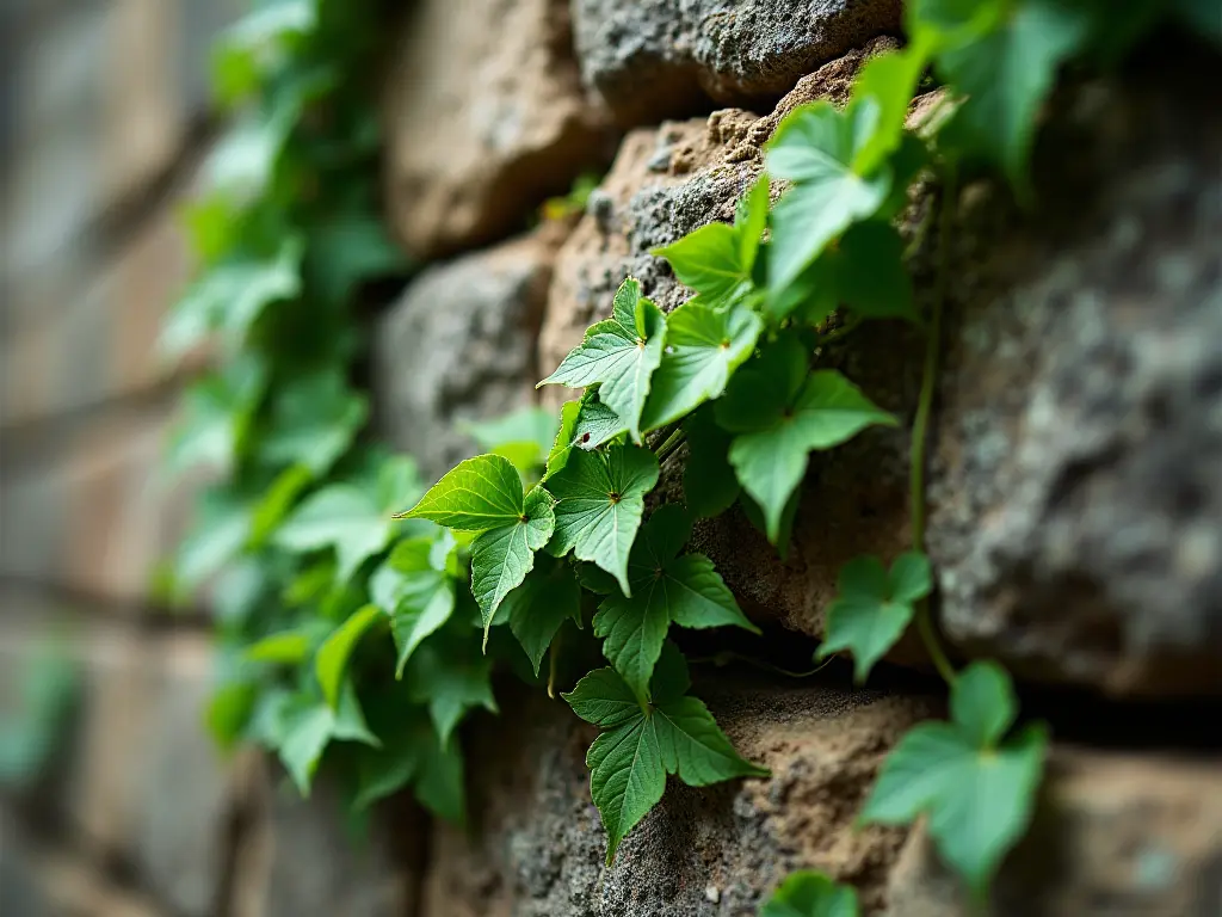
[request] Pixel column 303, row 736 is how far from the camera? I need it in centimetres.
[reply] Estimated at 83.8 cm.
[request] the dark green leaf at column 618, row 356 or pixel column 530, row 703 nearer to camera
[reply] Looks like the dark green leaf at column 618, row 356.
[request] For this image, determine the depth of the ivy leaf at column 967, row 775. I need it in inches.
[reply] That's 21.8 in.
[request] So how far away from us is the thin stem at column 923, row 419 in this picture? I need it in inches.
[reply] Close to 23.5 in.
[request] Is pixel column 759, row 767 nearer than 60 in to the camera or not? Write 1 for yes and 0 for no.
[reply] 1
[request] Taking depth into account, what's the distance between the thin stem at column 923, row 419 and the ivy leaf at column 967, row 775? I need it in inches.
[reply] I'd say 5.4 in.
